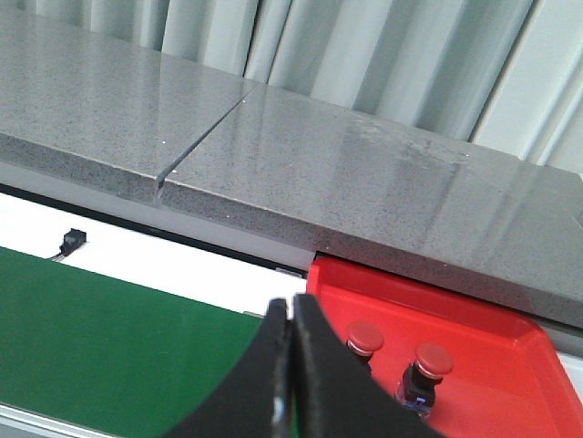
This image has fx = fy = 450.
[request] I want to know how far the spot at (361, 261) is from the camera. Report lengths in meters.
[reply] Around 0.583m.
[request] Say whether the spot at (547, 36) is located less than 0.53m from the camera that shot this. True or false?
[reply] False.
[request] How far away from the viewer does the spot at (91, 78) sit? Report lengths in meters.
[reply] Around 0.832m.
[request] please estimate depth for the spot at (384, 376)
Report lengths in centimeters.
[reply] Around 49.6cm.
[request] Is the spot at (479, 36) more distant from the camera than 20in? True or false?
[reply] True.
